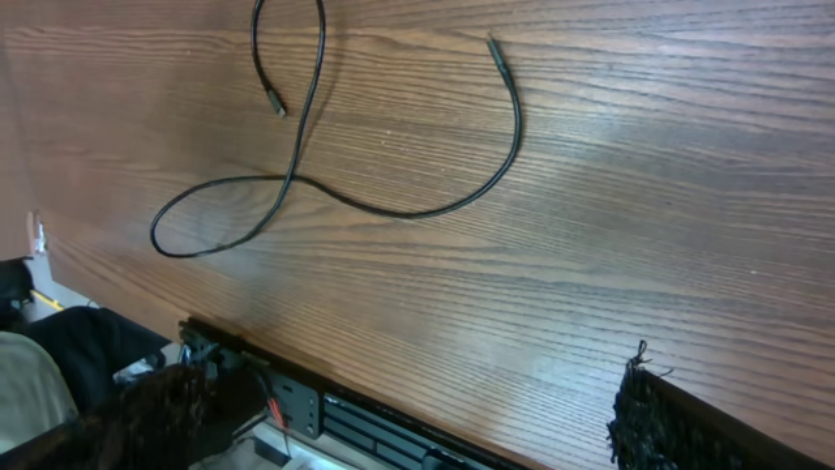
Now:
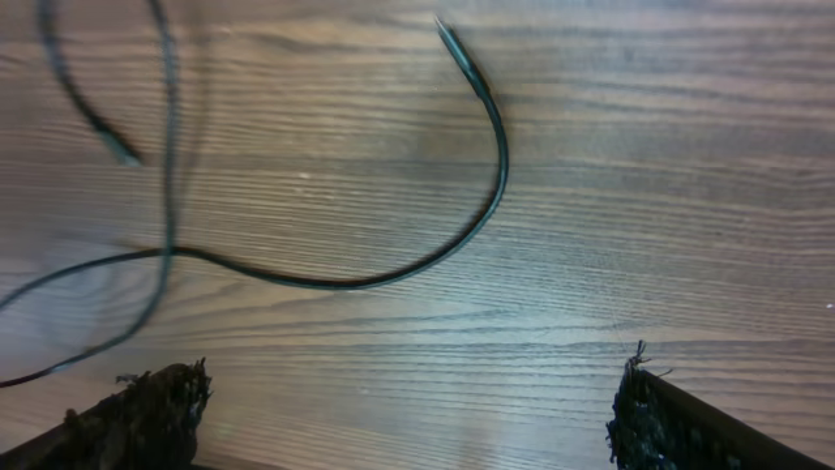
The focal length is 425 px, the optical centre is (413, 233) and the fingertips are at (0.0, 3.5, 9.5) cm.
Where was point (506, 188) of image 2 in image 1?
[519, 153]
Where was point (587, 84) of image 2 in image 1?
[581, 84]
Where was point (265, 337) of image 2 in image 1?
[340, 251]
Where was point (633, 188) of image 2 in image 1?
[608, 162]
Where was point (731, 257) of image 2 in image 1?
[678, 224]
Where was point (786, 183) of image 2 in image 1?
[718, 169]
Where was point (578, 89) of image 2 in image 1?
[575, 87]
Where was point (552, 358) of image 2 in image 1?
[540, 292]
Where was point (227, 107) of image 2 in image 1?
[348, 81]
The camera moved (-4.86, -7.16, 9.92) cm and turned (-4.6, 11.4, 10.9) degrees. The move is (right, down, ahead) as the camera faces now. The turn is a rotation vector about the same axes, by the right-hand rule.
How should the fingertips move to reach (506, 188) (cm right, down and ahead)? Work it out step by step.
In image 1: (519, 153)
Lens distortion: small
Corrected for the turn = (519, 153) rotated by (4.6, -11.4, -10.9) degrees = (414, 109)
Disparity in x = 414 − 506 = -92 px
Pixels from centre = 414 − 413 = 1 px
Depth = (focal length × move right − pixels from centre × move ahead) ÷ disparity = (425 × (-4.86) − 1 × 9.92) ÷ (-92) = (-2065.5 − 9.92) ÷ (-92) = -2075.42 ÷ (-92) = 22.6 cm
Right of the camera = (x − centre x) × depth ÷ focal length = (506 − 413) × 22.6 ÷ 425 = 4.9 cm
Down from the camera = (y − centre y) × depth ÷ focal length = (188 − 233) × 22.6 ÷ 425 = -2.4 cm
From the fingertips = (right, down, depth) − fingertips = (4.9, -2.4, 22.6) − (0.0, 3.5, 9.5) = (4.9, -5.9, 13.1) cm
Would the fingertips close on that exact spot? no
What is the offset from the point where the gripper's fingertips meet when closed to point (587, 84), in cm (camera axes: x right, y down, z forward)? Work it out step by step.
In image 1: (581, 84)
Lens distortion: small
Corrected for the turn = (581, 84) rotated by (4.6, -11.4, -10.9) degrees = (460, 32)
Disparity in x = 460 − 587 = -127 px
Pixels from centre = 460 − 413 = 47 px
Depth = (focal length × move right − pixels from centre × move ahead) ÷ disparity = (425 × (-4.86) − 47 × 9.92) ÷ (-127) = (-2065.5 − 466.24) ÷ (-127) = -2531.74 ÷ (-127) = 19.9 cm
Right of the camera = (x − centre x) × depth ÷ focal length = (587 − 413) × 19.9 ÷ 425 = 8.1 cm
Down from the camera = (y − centre y) × depth ÷ focal length = (84 − 233) × 19.9 ÷ 425 = -7.0 cm
From the fingertips = (right, down, depth) − fingertips = (8.1, -7.0, 19.9) − (0.0, 3.5, 9.5) = (8.1, -10.5, 10.4) cm
Would the fingertips close on that exact spot? no
